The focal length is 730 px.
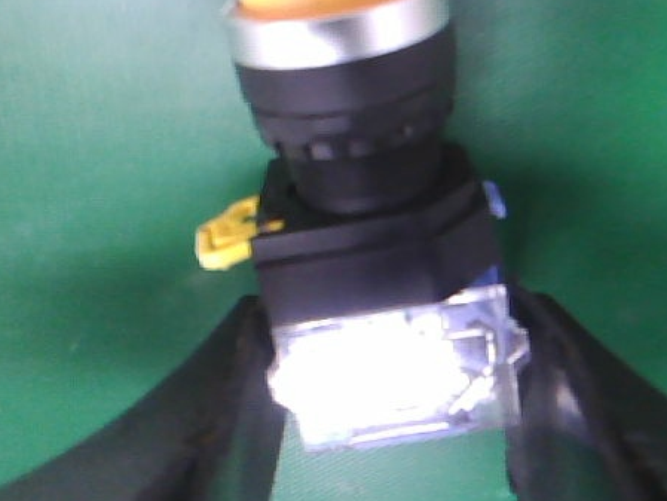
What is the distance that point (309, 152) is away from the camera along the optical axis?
0.096 metres

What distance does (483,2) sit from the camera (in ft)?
0.366

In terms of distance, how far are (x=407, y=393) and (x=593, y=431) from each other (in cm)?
3.3

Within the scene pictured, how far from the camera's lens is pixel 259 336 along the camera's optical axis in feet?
0.360

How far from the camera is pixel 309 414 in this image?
0.114 metres

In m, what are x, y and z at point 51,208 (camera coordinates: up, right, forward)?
(0.008, -0.049, 0.132)

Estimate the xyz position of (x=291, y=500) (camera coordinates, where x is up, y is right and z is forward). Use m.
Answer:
(-0.051, -0.008, 0.159)

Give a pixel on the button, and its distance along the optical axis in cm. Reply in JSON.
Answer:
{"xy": [343, 180], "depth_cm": 9.8}

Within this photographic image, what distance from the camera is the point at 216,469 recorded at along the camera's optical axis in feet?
0.283

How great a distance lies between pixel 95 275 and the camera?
0.451ft

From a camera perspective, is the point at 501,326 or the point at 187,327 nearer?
the point at 501,326

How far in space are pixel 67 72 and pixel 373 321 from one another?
0.210 ft

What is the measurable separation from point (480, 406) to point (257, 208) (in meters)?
0.045

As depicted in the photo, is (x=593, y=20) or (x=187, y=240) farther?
(x=187, y=240)

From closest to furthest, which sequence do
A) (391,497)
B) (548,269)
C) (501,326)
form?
1. (501,326)
2. (548,269)
3. (391,497)

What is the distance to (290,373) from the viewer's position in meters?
0.111

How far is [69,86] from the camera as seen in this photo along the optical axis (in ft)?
0.397

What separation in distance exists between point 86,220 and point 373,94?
0.066 metres
